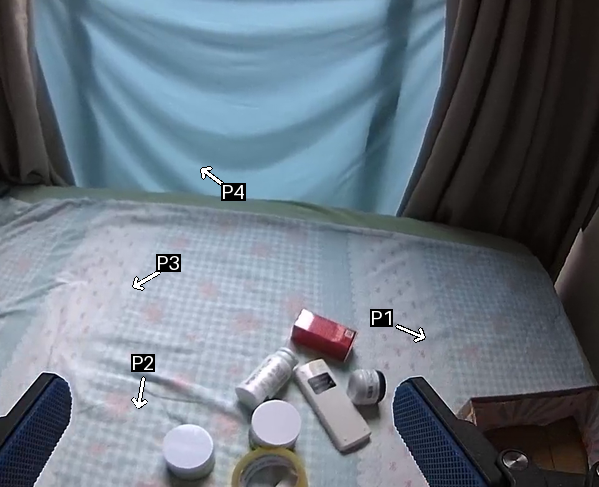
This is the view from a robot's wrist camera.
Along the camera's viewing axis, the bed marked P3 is 698 millimeters out.
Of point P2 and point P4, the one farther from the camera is point P4.
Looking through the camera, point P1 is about 694 millimeters away.
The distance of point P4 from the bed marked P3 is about 583 millimeters.
